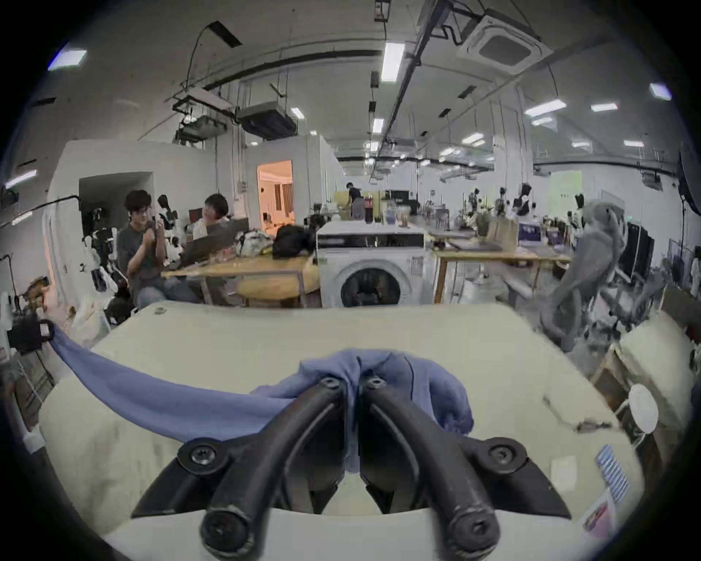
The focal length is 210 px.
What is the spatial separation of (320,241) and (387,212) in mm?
427

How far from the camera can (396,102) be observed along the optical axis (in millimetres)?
3874

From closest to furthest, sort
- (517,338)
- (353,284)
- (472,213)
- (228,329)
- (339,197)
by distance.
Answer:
(517,338)
(228,329)
(353,284)
(472,213)
(339,197)

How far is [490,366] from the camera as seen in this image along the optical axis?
486mm

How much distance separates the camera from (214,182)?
4639mm

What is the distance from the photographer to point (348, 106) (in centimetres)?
572.7

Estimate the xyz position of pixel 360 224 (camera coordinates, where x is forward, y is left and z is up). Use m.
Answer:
(1.354, -0.070, 0.377)

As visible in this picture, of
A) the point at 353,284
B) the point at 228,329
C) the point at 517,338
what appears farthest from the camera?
the point at 353,284

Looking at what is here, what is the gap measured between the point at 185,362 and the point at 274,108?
516.5 centimetres

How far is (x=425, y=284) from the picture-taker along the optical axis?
1158mm

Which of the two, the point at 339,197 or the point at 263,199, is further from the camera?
the point at 339,197

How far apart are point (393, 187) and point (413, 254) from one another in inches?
283.95

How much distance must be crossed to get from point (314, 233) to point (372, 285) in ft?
1.48

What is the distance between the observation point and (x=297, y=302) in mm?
1266

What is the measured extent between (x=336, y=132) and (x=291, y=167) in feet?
8.78

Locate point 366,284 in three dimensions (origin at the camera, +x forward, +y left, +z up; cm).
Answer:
(121.6, -9.4, -2.0)

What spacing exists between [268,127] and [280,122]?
0.34m

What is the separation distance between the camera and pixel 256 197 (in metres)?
5.46

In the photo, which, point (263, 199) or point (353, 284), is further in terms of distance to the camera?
point (263, 199)

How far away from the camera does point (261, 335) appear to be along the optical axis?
0.70 meters

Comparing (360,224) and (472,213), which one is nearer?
(360,224)

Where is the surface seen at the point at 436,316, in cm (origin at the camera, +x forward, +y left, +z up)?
(78.4, -34.8, -14.2)

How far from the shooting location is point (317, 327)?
75.1 centimetres
